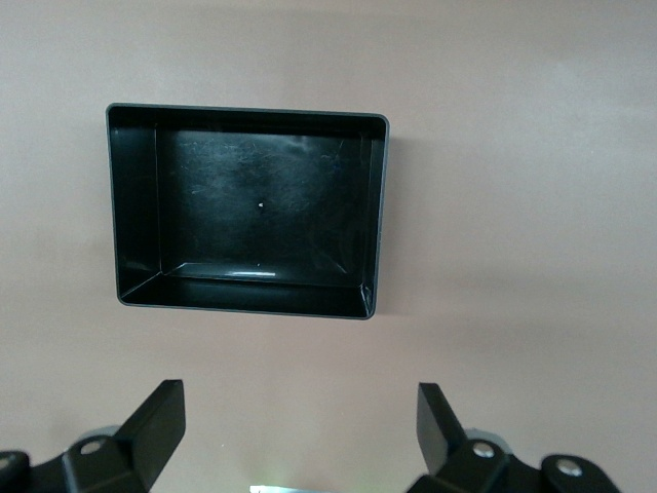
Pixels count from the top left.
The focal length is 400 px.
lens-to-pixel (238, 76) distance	527 mm
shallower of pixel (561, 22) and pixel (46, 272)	pixel (561, 22)
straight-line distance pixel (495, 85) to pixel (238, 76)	340 mm
